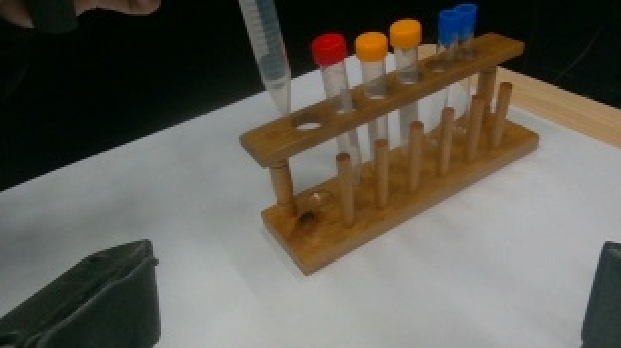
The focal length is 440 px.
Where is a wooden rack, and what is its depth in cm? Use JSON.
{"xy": [324, 220], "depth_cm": 32.7}
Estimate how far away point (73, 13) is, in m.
0.244
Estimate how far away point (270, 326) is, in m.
0.280
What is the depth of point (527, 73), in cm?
148.4
